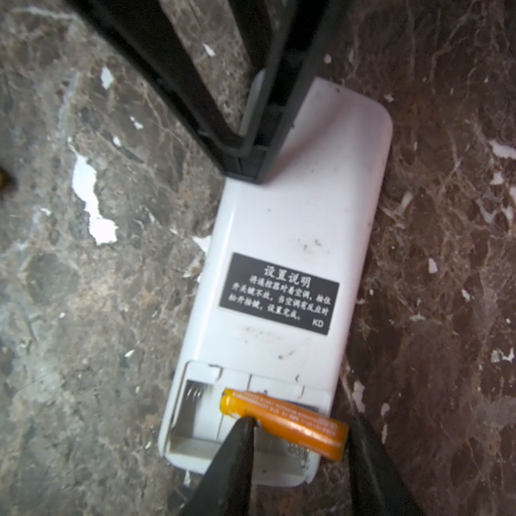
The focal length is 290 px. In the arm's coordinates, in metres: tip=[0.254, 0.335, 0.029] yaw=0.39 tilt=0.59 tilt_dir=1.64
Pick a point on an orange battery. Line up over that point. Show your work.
Orange battery: at (294, 423)
Spot straight below the gripper: (295, 433)
Gap right in the picture ≈ -0.002 m
Gap up in the picture ≈ 0.004 m
Picture right, in the arm's axes = (cos(yaw), sin(yaw)) = (cos(0.39), sin(0.39)) = (0.925, 0.380)
Picture up, in the arm's axes = (-sin(yaw), cos(yaw)) = (-0.380, 0.925)
Move = gap right · picture right + gap up · picture up = -0.002 · (0.925, 0.380) + 0.004 · (-0.380, 0.925) = (-0.003, 0.003) m
Target = tip + move = (0.254, 0.335) + (-0.003, 0.003) = (0.251, 0.338) m
Distance to move = √((-0.003)² + 0.003²) = 0.004 m
Lined up already (within 0.02 m)? 0.004 < 0.02, so yes
